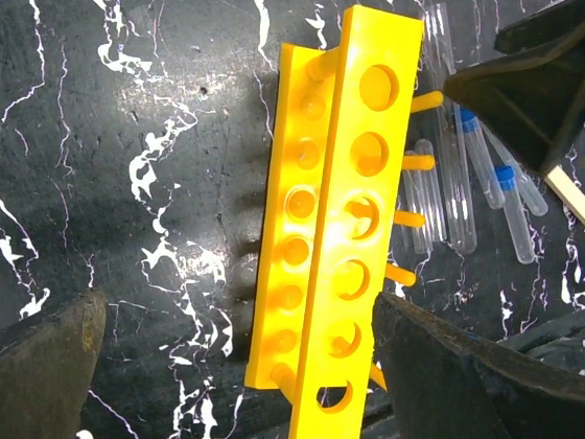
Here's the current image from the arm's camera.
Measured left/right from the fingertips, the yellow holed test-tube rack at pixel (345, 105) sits 5 centimeters right.
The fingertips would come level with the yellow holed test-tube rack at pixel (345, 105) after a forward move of 10 centimeters.
